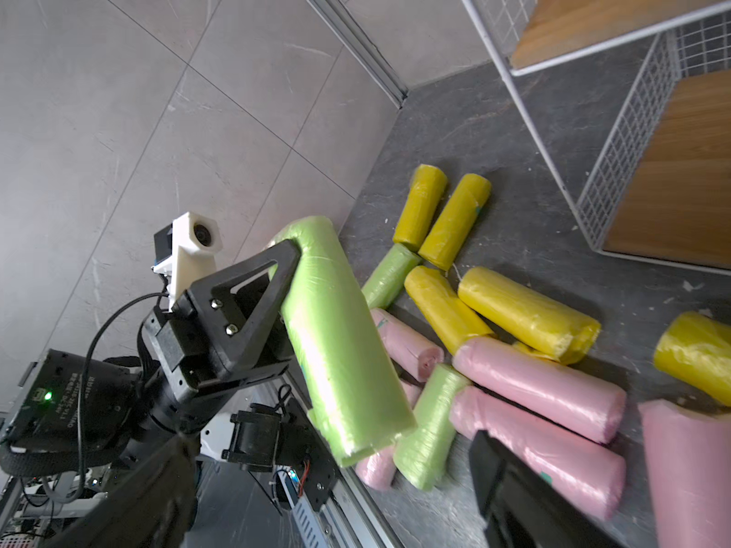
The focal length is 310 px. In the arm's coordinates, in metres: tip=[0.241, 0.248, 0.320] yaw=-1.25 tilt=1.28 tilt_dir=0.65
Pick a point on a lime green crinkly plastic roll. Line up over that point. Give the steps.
Lime green crinkly plastic roll: pixel (362, 415)
Spot straight below the gripper: (602, 509)
Error right in the picture ≈ -0.025 m
Error up in the picture ≈ 0.022 m
Picture right, in the arm's axes = (cos(yaw), sin(yaw)) = (cos(-1.25), sin(-1.25)) = (0.315, -0.949)
Picture up, in the arm's axes = (-sin(yaw), cos(yaw)) = (0.949, 0.315)
Move = error right × picture right + error up × picture up = -0.025 × (0.315, -0.949) + 0.022 × (0.949, 0.315) = (0.013, 0.031) m
Target = tip + move = (0.241, 0.248) + (0.013, 0.031) = (0.254, 0.279) m
Length of the move = √(0.013² + 0.031²) = 0.034 m
Lined up before the move (within 0.02 m)? 0.034 ≥ 0.02, so no
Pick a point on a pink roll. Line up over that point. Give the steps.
Pink roll: pixel (579, 400)
Spot straight below the gripper: (602, 509)
Error right in the picture ≈ 0.025 m (measured in the arm's xy plane; from this camera angle, the point appears left of the landing spot)
Error up in the picture ≈ 0.066 m
Picture right, in the arm's axes = (cos(yaw), sin(yaw)) = (cos(-1.25), sin(-1.25)) = (0.315, -0.949)
Picture up, in the arm's axes = (-sin(yaw), cos(yaw)) = (0.949, 0.315)
Move = error right × picture right + error up × picture up = 0.025 × (0.315, -0.949) + 0.066 × (0.949, 0.315) = (0.071, -0.003) m
Target = tip + move = (0.241, 0.248) + (0.071, -0.003) = (0.312, 0.245) m
Length of the move = √(0.071² + (-0.003)²) = 0.071 m
Lined up before the move (within 0.02 m)? 0.071 ≥ 0.02, so no
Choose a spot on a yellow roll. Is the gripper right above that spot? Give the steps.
Yellow roll: pixel (447, 234)
Spot straight below the gripper: (602, 509)
Error right in the picture ≈ -0.045 m
Error up in the picture ≈ 0.305 m
Picture right, in the arm's axes = (cos(yaw), sin(yaw)) = (cos(-1.25), sin(-1.25)) = (0.315, -0.949)
Picture up, in the arm's axes = (-sin(yaw), cos(yaw)) = (0.949, 0.315)
Move = error right × picture right + error up × picture up = -0.045 × (0.315, -0.949) + 0.305 × (0.949, 0.315) = (0.275, 0.139) m
Target = tip + move = (0.241, 0.248) + (0.275, 0.139) = (0.516, 0.387) m
Length of the move = √(0.275² + 0.139²) = 0.308 m
Lined up (within 0.02 m)? 0.308 ≥ 0.02, so no
